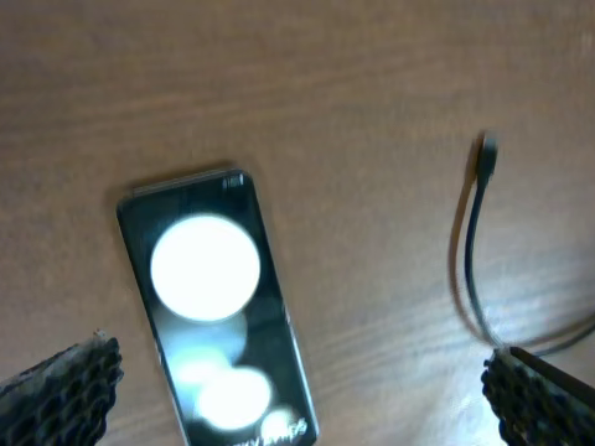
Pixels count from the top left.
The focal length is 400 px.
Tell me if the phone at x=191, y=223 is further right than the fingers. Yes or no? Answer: no
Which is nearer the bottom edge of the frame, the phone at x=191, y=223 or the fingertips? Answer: the fingertips
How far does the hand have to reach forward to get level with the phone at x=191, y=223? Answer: 11.8 centimeters
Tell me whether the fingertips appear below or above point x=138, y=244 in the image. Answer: below
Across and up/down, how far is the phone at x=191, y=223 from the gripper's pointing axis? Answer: left 6.2 centimeters, down 2.0 centimeters
